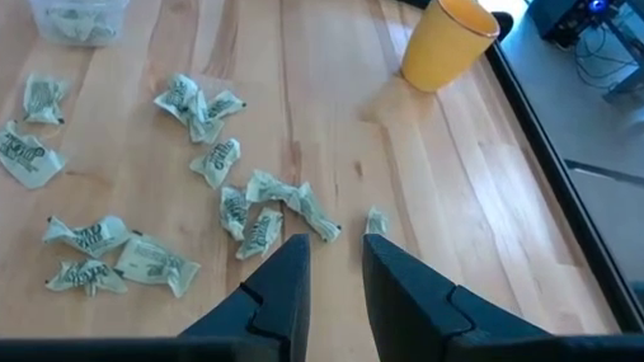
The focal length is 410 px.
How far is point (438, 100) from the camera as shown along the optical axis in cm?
54.8

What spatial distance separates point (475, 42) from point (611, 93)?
11.004ft

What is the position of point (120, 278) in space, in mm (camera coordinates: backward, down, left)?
(-264, 64, 132)

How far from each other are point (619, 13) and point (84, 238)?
4236 millimetres

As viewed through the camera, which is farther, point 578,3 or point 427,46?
point 578,3

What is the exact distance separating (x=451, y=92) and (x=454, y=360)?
0.56 m

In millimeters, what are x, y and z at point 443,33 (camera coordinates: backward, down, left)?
(-475, -167, -137)

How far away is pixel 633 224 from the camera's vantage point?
7.232ft

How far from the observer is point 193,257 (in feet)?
0.97

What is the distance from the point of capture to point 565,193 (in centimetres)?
51.3

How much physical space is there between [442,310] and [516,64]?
317.9 cm

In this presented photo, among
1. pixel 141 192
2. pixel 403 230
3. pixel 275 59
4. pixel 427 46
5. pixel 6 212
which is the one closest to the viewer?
pixel 6 212

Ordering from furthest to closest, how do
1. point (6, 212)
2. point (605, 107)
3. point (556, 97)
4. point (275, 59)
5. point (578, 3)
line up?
point (578, 3), point (605, 107), point (556, 97), point (275, 59), point (6, 212)

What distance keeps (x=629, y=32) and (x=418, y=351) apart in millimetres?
4192

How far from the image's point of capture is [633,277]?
1.93 meters

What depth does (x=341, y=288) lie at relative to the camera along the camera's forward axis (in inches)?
12.93

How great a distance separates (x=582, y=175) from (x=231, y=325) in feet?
8.75

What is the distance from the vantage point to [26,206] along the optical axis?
0.27m

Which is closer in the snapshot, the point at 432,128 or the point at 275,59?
the point at 275,59

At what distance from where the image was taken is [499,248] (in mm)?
429

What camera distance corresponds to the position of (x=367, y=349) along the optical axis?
0.31 metres

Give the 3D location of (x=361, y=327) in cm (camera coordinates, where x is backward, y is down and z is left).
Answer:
(-31.6, 11.2, -3.0)

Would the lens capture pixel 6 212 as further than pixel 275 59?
No
